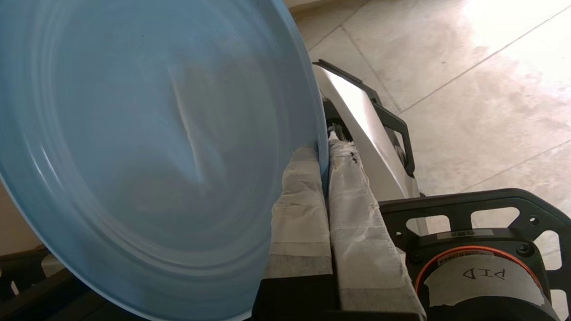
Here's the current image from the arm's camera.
| the point at (457, 160) camera range | 1004mm |
| deeper object, the point at (123, 287) vs the point at (440, 176) | The point at (440, 176) |
| the plate @ (141, 151) camera range | 195mm |
| distance the plate @ (141, 151) to the point at (123, 287) | 80mm |
| the point at (183, 145) z distance from camera | 187mm |
